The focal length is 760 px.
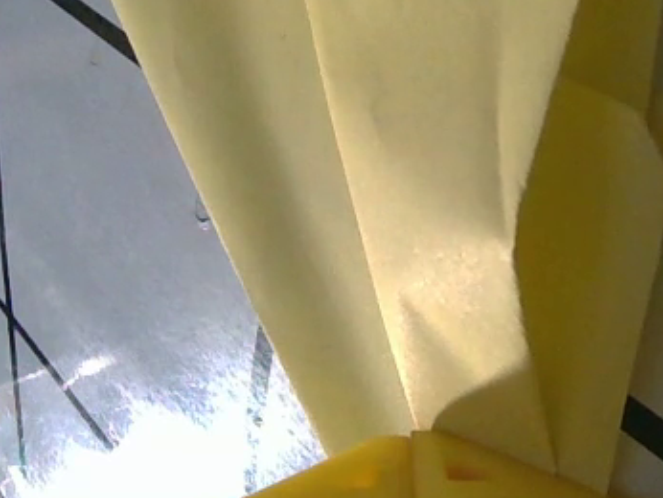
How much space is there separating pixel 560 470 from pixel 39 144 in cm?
12.6

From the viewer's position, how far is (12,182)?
0.180 metres

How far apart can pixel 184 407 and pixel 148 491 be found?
38 millimetres

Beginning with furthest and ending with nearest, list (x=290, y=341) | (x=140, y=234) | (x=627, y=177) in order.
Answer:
1. (x=140, y=234)
2. (x=290, y=341)
3. (x=627, y=177)

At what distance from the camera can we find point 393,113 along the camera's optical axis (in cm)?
7.9

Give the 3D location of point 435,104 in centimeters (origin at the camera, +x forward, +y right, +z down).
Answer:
(7.5, 1.0, -1.5)

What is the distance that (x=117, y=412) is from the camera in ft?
0.563

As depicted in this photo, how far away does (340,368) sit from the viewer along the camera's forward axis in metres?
0.103

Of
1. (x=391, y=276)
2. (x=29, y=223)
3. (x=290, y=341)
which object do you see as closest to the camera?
(x=391, y=276)

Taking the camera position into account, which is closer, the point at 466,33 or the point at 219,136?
the point at 466,33

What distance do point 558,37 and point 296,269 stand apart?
0.052 meters

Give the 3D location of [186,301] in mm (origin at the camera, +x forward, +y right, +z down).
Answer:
(131, -24, 9)

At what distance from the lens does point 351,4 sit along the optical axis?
78 millimetres

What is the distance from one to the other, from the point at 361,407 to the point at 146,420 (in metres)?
0.073

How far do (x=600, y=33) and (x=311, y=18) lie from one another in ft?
0.116

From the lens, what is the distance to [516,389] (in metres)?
0.078

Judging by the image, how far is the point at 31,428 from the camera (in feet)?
0.742

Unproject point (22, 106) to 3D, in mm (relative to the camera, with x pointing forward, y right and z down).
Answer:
(162, -64, -30)

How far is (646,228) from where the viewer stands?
63 mm

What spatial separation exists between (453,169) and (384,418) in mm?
39

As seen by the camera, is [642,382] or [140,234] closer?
[642,382]

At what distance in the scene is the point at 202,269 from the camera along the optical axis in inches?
4.89
